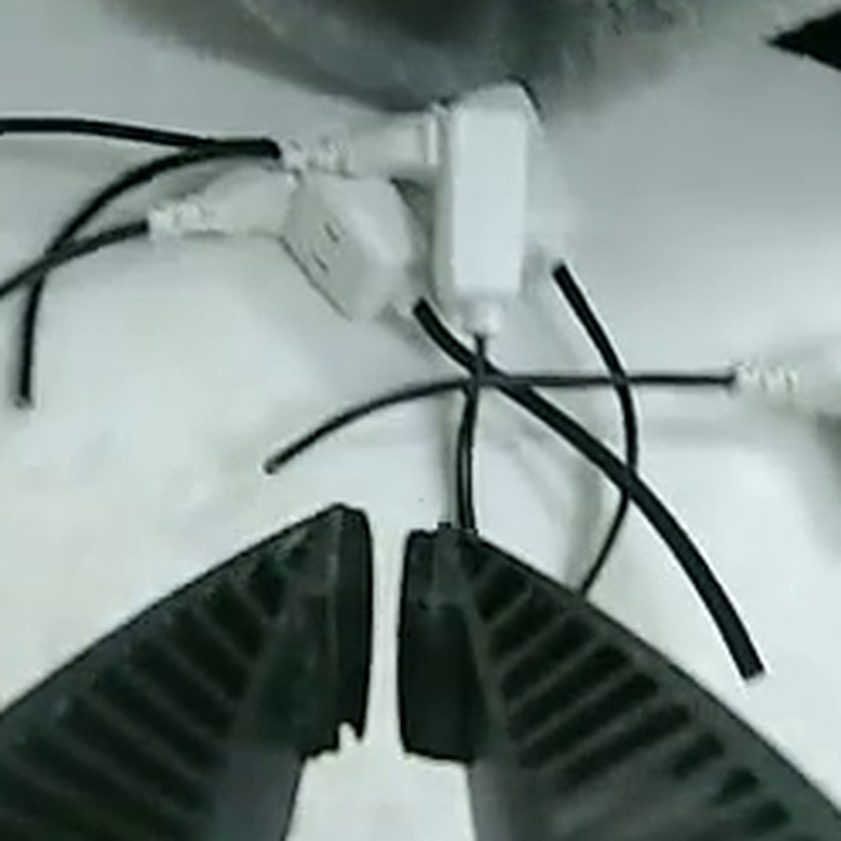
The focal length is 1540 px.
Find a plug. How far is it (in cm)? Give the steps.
Location: (350, 228)
Edge pixels: (346, 312), (354, 177)
Span in pixels = sqrt((354 - 346)^2 + (312 - 177)^2) = 135 px
Physical span: about 3.5 cm
Depth = focal length * physical span / span in pixels = 1540 * 3.5 / 135 = 39.9 cm
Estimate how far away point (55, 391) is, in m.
0.360
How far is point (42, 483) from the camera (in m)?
0.344
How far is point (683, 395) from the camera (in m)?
0.403
